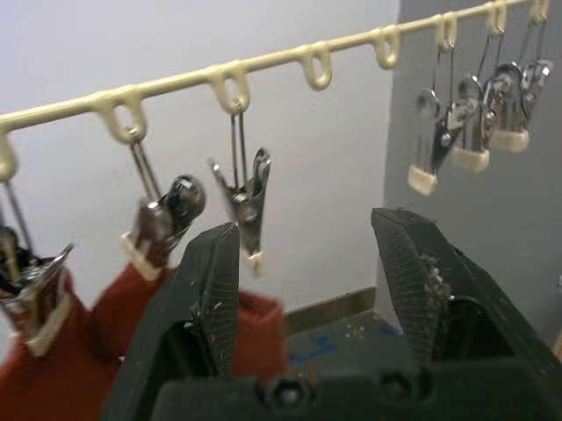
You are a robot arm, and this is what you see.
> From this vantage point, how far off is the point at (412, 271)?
Roughly 7.7 cm.
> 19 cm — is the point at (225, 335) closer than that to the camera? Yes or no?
Yes
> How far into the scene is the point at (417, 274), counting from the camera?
7.5 cm, roughly.
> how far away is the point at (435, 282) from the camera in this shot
6.8 cm from the camera.
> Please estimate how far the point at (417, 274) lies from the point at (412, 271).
I get 0.3 cm.
